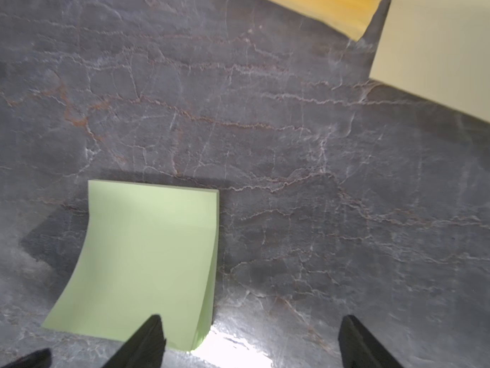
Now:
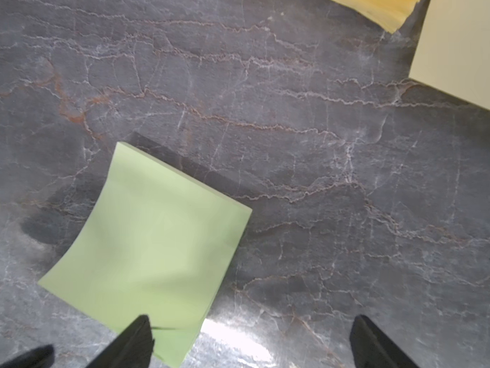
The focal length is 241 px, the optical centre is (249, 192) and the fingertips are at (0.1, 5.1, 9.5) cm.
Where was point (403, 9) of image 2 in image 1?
[363, 20]
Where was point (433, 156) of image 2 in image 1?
[398, 147]
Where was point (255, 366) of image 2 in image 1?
[242, 344]
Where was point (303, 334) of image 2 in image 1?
[286, 312]
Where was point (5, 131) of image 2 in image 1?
[15, 135]
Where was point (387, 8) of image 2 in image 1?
[349, 19]
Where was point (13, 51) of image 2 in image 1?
[24, 65]
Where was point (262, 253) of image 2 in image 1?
[247, 239]
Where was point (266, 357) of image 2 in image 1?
[252, 335]
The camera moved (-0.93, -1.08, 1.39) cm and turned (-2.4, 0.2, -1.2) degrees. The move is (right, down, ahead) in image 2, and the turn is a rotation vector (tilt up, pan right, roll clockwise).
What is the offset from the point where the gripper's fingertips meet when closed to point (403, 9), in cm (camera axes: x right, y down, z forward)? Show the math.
In image 1: (363, 20)
Lens distortion: small
Without the rotation = (363, 20) rotated by (2.4, -0.2, 1.2) degrees = (369, 7)
Parallax in x = 369 - 403 = -34 px
Pixels from centre = 369 - 249 = 120 px
Depth = (focal length * move right - pixels from centre * move ahead) / parallax = (241 * (-0.93) - 120 * 1.39) / (-34) = (-224.13 - 166.8) / (-34) = -390.93 / (-34) = 11.5 cm
Right of the camera ~ 7.4 cm
Down from the camera ~ -8.2 cm
From the fingertips = (right, down, depth) - fingertips = (7.4, -8.2, 11.5) - (0.1, 5.1, 9.5) = (7.3, -13.3, 2.0) cm
Between the fingers? no
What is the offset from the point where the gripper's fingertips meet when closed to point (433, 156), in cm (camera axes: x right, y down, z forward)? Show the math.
In image 1: (398, 147)
Lens distortion: small
Without the rotation = (398, 147) rotated by (2.4, -0.2, 1.2) degrees = (399, 140)
Parallax in x = 399 - 433 = -34 px
Pixels from centre = 399 - 249 = 150 px
Depth = (focal length * move right - pixels from centre * move ahead) / parallax = (241 * (-0.93) - 150 * 1.39) / (-34) = (-224.13 - 208.5) / (-34) = -432.63 / (-34) = 12.7 cm
Right of the camera = (x - centre x) * depth / focal length = (433 - 249) * 12.7 / 241 = 9.7 cm
Down from the camera = (y - centre y) * depth / focal length = (156 - 192) * 12.7 / 241 = -1.9 cm
From the fingertips = (right, down, depth) - fingertips = (9.7, -1.9, 12.7) - (0.1, 5.1, 9.5) = (9.6, -7.0, 3.2) cm
Between the fingers? no
